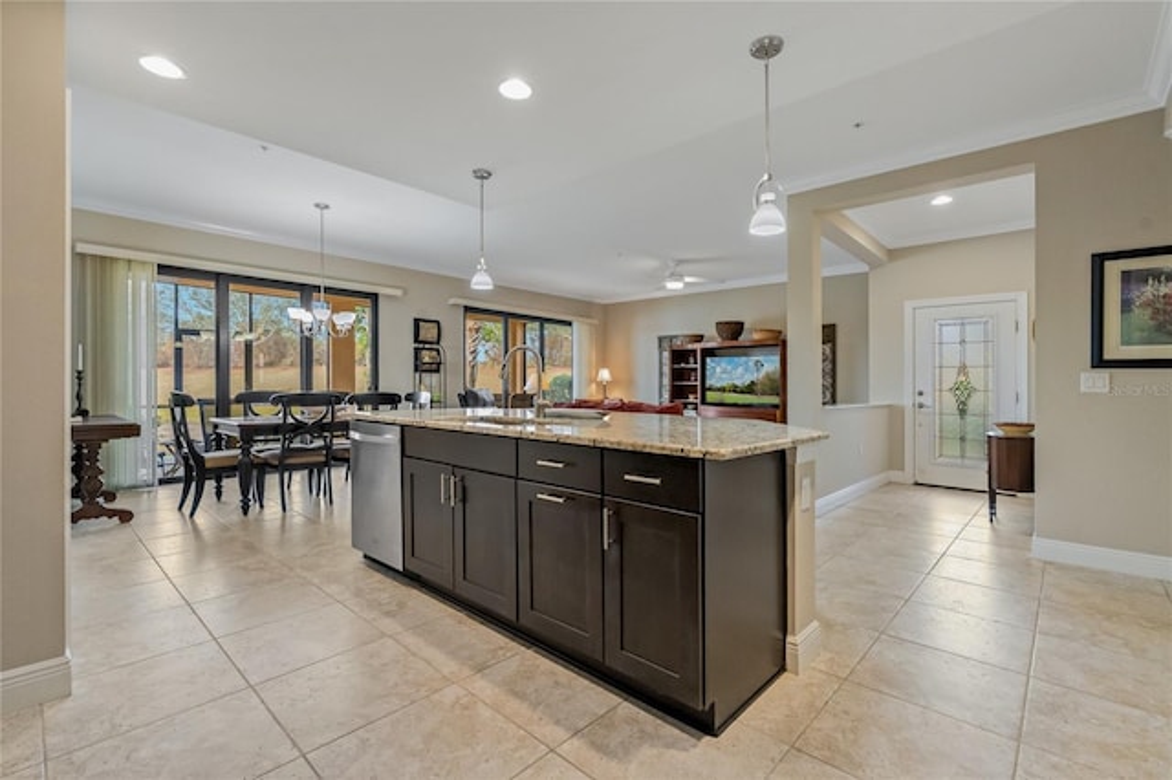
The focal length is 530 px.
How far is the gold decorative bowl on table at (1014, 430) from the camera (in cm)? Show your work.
Edge pixels: (995, 427), (1034, 428)
True span ≈ 29.7 cm
Span in the image = √((1034 - 995)² + (428 - 427)²) = 39 px
Depth = focal length · true span / span in the image = 530 · 29.7 / 39 = 403.6 cm
